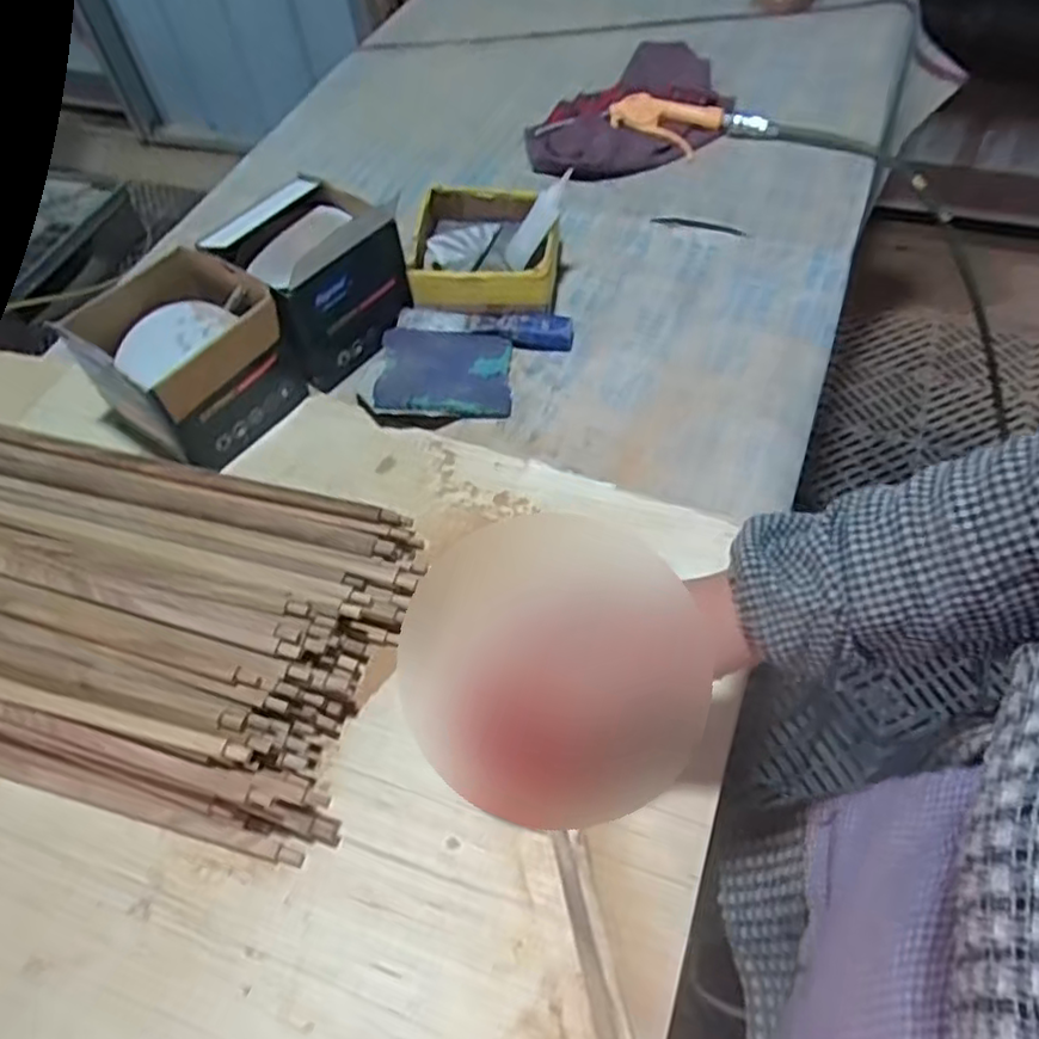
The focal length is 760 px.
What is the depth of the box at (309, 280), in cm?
72.4
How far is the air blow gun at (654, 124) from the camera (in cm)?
92.0
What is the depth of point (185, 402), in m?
0.620
